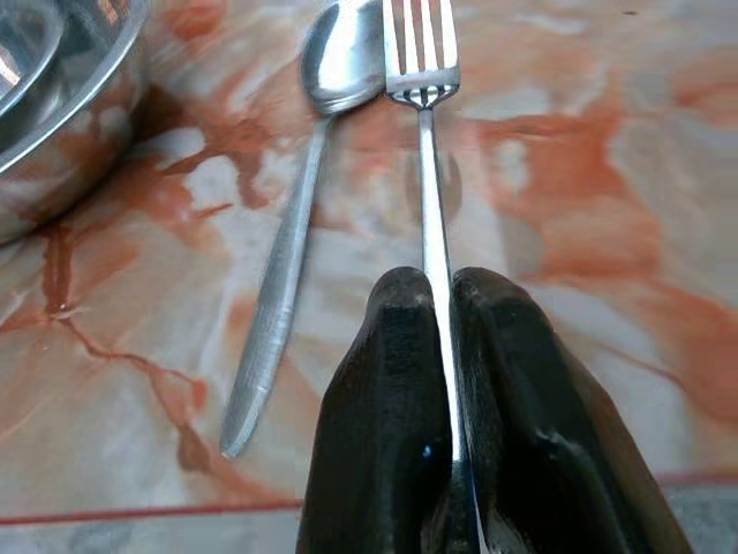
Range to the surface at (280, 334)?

13.8 cm

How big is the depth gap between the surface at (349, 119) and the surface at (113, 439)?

4.8 cm

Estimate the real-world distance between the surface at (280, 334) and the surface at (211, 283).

3.3 cm

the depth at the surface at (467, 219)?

14.4 cm

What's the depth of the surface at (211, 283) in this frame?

15.3 cm

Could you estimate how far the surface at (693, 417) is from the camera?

10.5 cm

